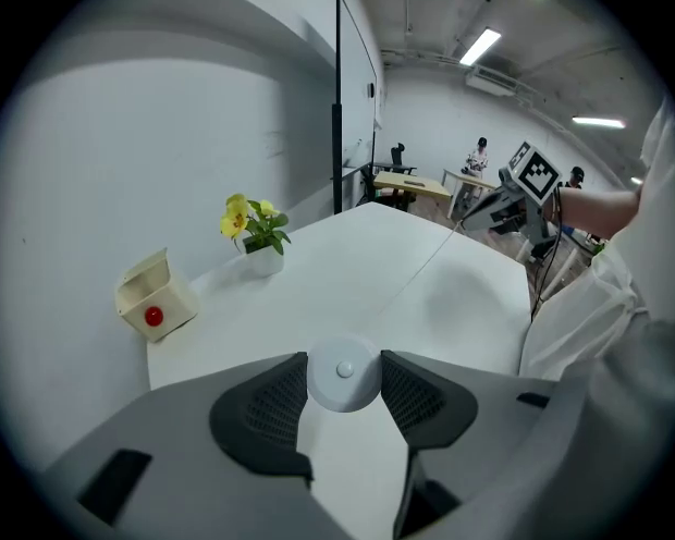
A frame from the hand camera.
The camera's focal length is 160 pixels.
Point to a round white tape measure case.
(343, 373)

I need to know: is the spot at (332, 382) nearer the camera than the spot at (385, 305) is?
yes

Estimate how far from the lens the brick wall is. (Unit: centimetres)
I can't find the brick wall in this picture.

